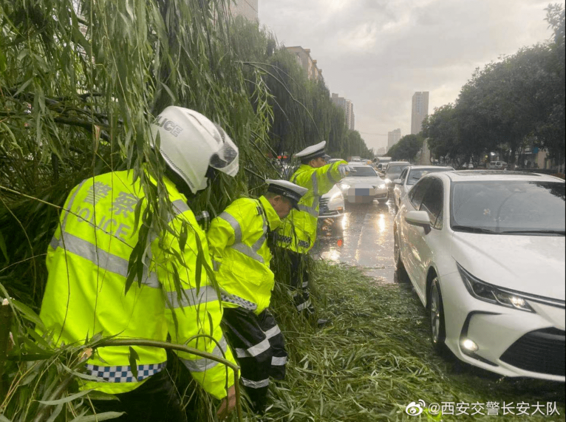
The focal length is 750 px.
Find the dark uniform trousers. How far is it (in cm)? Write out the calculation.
Pixel: (256, 351)
Opposite edges: (246, 309), (262, 410)
Size in pixels = √((262 - 246)² + (410 - 309)²) = 102 px
Real size ≈ 56.5 cm
Distance from the camera = focal length · real size / size in pixels = 750 · 56.5 / 102 = 415.4 cm
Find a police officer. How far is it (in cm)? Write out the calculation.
Pixel: (252, 283)
Opposite edges: (255, 410), (265, 181)
Size in pixels = √((265 - 255)² + (410 - 181)²) = 229 px
Real size ≈ 128.9 cm
Distance from the camera = focal length · real size / size in pixels = 750 · 128.9 / 229 = 422.2 cm
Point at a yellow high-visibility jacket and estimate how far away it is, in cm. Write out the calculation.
Pixel: (145, 303)
Opposite edges: (73, 190), (218, 397)
Size in pixels = √((218 - 73)² + (397 - 190)²) = 253 px
Real size ≈ 103.7 cm
Distance from the camera = focal length · real size / size in pixels = 750 · 103.7 / 253 = 307.4 cm
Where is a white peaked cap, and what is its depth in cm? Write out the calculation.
Pixel: (286, 189)
Opposite edges: (265, 182), (304, 194)
Size in pixels = √((304 - 265)² + (194 - 182)²) = 41 px
Real size ≈ 25.3 cm
Distance from the camera = focal length · real size / size in pixels = 750 · 25.3 / 41 = 462.8 cm
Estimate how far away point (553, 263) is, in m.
2.114
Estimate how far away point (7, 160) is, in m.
4.010
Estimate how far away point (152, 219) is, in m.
2.967
